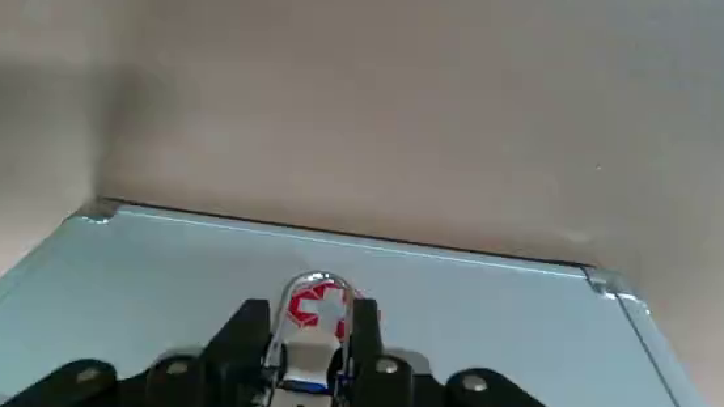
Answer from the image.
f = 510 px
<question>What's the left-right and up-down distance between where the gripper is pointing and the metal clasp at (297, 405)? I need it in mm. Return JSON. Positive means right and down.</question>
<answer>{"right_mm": -2, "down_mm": 12}</answer>
